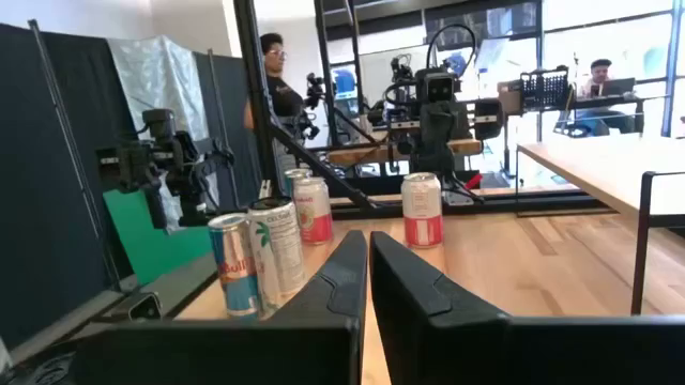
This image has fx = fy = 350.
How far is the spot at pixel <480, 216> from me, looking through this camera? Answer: About 0.71 meters
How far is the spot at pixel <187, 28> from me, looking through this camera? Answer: About 2.92 meters
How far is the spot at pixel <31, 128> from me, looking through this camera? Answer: About 1.80 meters
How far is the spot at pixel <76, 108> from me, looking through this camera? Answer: About 2.03 meters
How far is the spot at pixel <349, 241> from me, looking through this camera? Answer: About 0.10 meters
